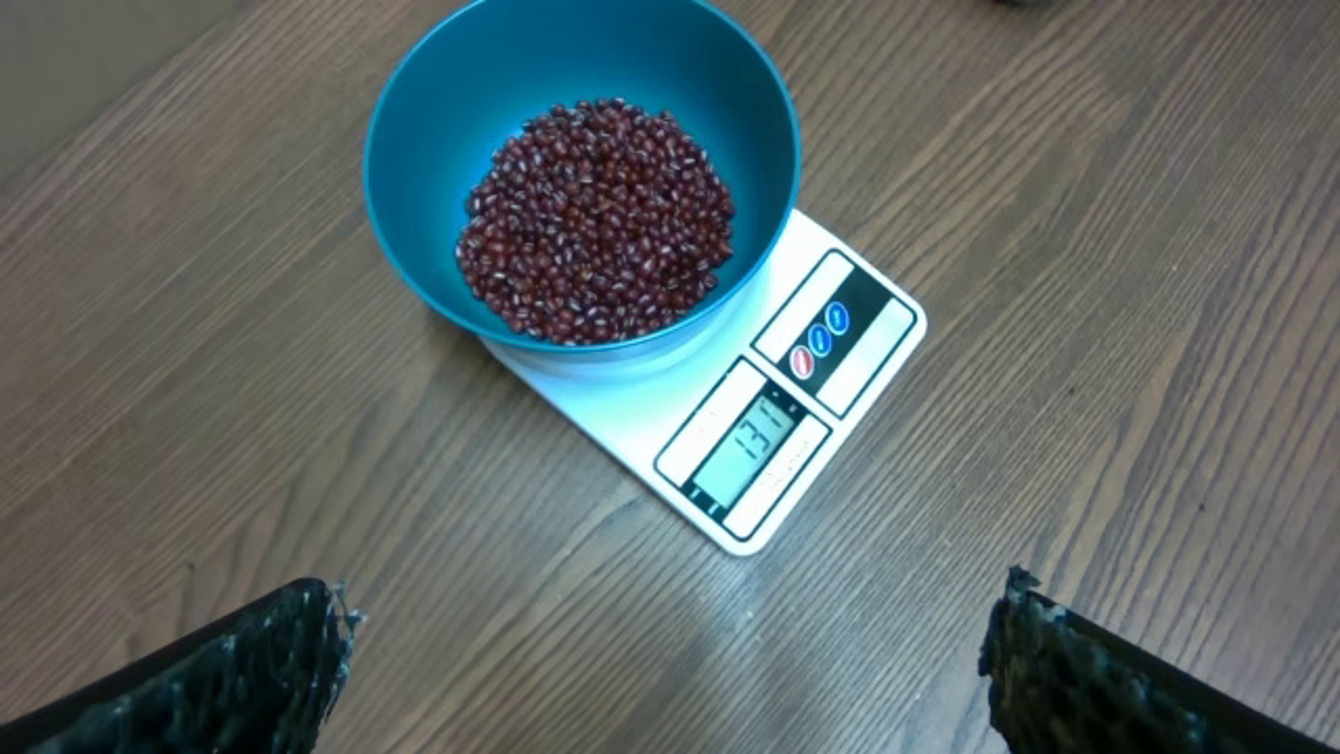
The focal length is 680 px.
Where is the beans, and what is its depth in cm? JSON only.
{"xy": [597, 218], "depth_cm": 30.4}
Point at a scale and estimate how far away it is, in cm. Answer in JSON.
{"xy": [786, 422], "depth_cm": 31.4}
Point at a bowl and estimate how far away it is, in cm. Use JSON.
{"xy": [421, 126], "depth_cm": 28.5}
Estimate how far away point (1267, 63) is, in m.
0.39
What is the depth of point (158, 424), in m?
0.33
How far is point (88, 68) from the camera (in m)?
0.39
